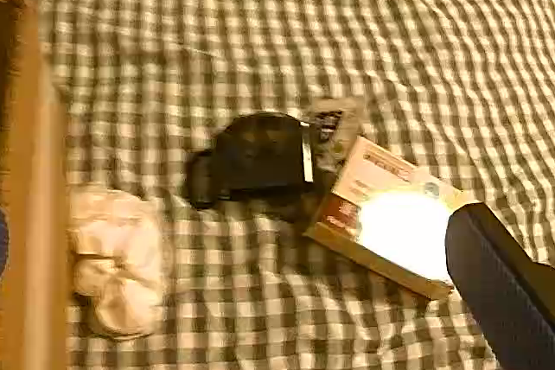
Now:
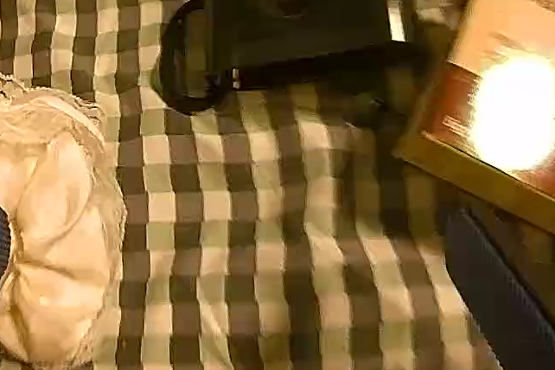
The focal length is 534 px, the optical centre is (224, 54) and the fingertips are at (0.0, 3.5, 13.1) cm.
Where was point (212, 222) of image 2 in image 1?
[210, 264]
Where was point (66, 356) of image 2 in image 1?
[139, 330]
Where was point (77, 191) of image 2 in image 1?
[151, 244]
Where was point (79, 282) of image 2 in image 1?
[150, 290]
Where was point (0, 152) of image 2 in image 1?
[113, 221]
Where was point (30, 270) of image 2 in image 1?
[129, 281]
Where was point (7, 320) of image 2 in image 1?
[109, 311]
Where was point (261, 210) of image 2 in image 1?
[236, 259]
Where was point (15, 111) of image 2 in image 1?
[119, 202]
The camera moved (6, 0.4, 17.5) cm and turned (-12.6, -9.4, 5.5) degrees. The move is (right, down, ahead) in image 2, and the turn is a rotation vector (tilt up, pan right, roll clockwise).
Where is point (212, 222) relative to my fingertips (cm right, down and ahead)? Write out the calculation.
Match in image 1: (210, 264)
Lens distortion: significant, but it mostly cancels in the depth
Corrected for the turn = (210, 264) rotated by (12.6, 9.4, -5.5) degrees = (310, 135)
Disparity in x = 310 - 212 = 98 px
Pixels from centre = 310 - 224 = 86 px
Depth = (focal length · move right - pixels from centre · move ahead) / disparity = (534 · 6 - 86 · 17.5) / 98 = (3204 - 1505) / 98 = 1699 / 98 = 17.3 cm
Right of the camera ≈ -0.4 cm
Down from the camera ≈ 5.6 cm
Offset = (right, down, depth) - fingertips = (-0.4, 5.6, 17.3) - (0.0, 3.5, 13.1) = (-0.4, 2.1, 4.2) cm
Is that point where the fingertips would close? no
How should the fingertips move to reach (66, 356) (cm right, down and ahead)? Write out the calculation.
Match in image 1: (139, 330)
Lens distortion: significant, but it mostly cancels in the depth
Corrected for the turn = (139, 330) rotated by (12.6, 9.4, -5.5) degrees = (250, 195)
Disparity in x = 250 - 66 = 184 px
Pixels from centre = 250 - 224 = 26 px
Depth = (focal length · move right - pixels from centre · move ahead) / disparity = (534 · 6 - 26 · 17.5) / 184 = (3204 - 455) / 184 = 2749 / 184 = 14.9 cm
Right of the camera ≈ -5.2 cm
Down from the camera ≈ 9.9 cm
Offset = (right, down, depth) - fingertips = (-5.2, 9.9, 14.9) - (0.0, 3.5, 13.1) = (-5.2, 6.4, 1.8) cm
Is that point where the fingertips would close? no
